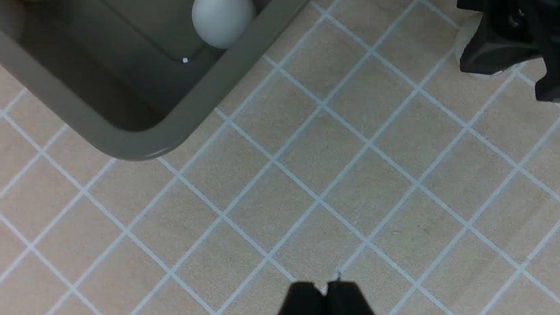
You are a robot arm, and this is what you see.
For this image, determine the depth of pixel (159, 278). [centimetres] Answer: 38.0
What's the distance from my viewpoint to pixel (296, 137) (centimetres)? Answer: 38.7
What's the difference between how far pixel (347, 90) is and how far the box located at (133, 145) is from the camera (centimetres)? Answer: 8.5
